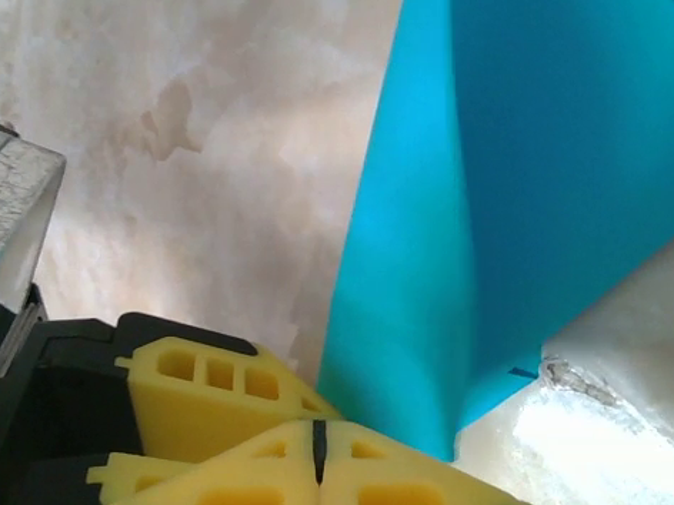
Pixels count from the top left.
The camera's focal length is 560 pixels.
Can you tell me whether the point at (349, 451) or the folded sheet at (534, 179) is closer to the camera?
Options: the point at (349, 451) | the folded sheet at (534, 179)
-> the point at (349, 451)
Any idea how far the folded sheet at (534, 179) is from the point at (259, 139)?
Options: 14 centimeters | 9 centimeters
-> 9 centimeters
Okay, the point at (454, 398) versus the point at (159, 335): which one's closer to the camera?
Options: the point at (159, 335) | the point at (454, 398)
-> the point at (454, 398)
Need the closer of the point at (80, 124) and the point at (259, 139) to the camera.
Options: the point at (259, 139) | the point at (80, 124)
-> the point at (259, 139)
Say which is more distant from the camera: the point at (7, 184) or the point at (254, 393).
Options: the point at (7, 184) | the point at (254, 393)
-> the point at (254, 393)
